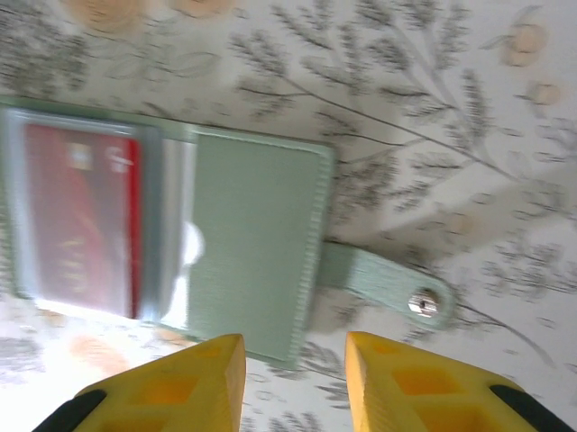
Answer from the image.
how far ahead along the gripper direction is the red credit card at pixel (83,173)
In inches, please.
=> Approx. 3.0 inches.
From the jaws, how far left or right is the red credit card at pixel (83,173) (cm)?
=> It comes to 9.1 centimeters to the left.
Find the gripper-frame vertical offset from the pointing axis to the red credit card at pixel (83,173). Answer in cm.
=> Shift 2.4 centimeters up.
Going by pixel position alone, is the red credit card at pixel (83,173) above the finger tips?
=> Yes.
